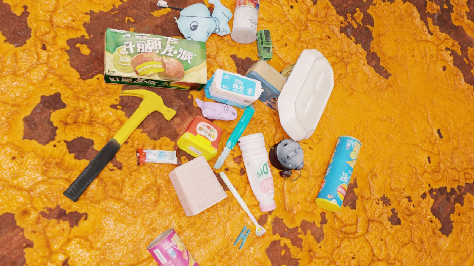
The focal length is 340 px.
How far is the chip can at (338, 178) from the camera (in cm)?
95.6
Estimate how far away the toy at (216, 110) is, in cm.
86.2
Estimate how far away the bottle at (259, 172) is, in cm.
86.5
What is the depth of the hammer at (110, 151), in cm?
76.1
